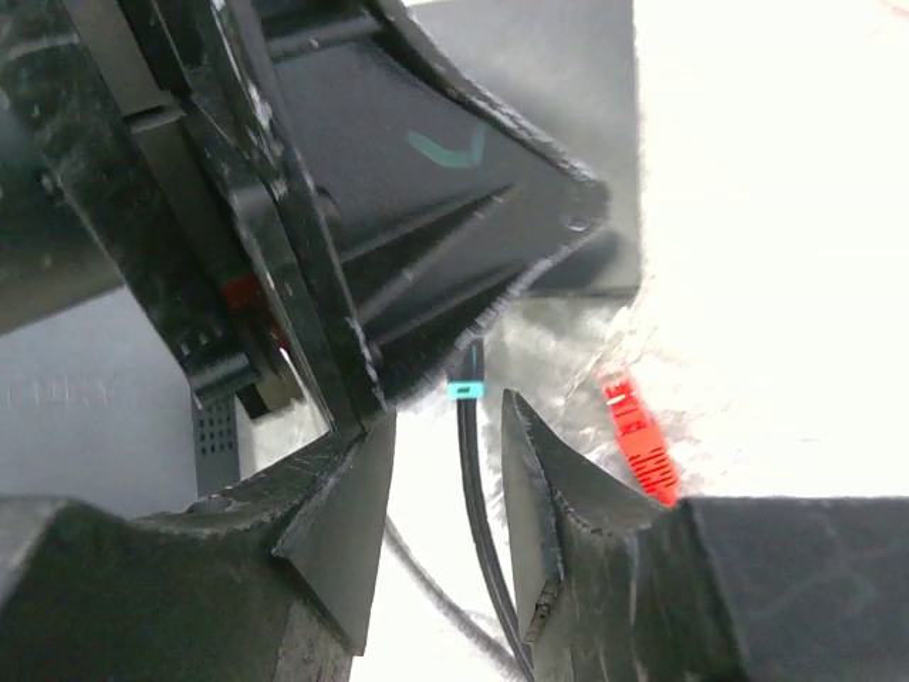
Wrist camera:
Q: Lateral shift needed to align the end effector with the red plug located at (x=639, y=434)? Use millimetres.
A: 60 millimetres to the right
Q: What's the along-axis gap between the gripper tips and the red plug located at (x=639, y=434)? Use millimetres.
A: Around 9 millimetres
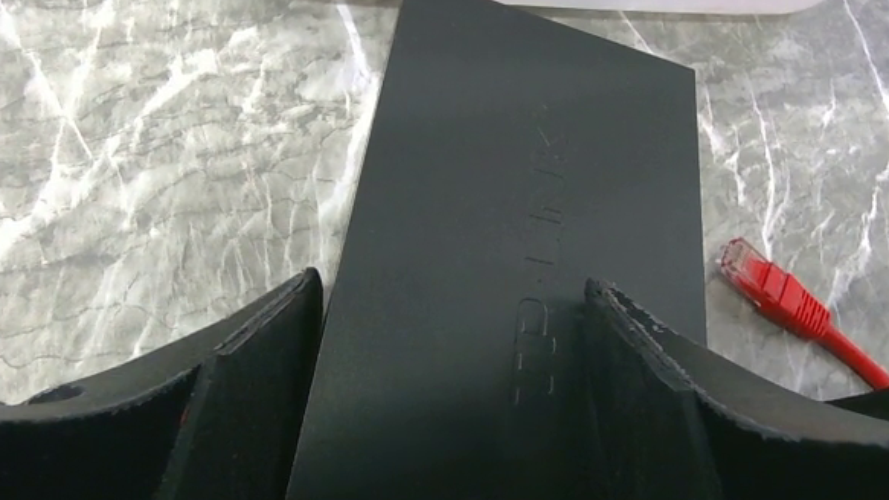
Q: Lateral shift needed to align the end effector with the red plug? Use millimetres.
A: 100 millimetres to the right
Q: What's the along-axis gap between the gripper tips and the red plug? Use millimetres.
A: Around 24 millimetres
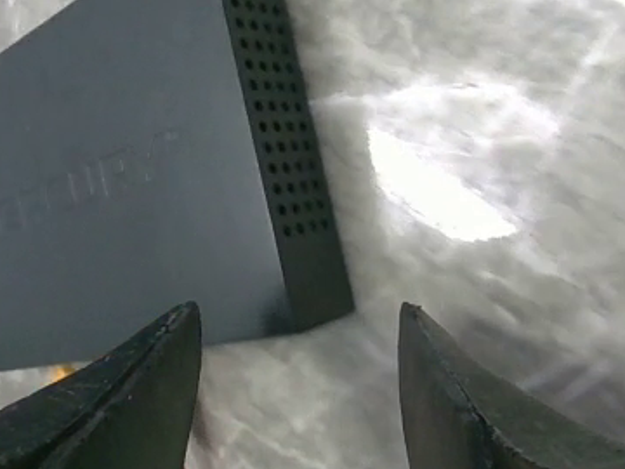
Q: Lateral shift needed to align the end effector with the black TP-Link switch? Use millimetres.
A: 48 millimetres to the left
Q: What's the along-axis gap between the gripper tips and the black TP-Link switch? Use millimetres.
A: Around 50 millimetres
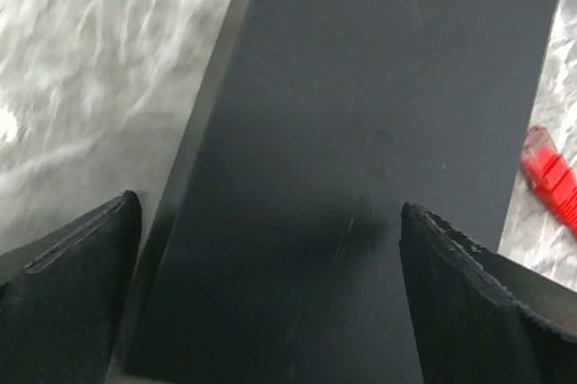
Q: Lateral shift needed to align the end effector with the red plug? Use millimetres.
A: 99 millimetres to the right
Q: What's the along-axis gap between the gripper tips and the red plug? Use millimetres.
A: Around 39 millimetres
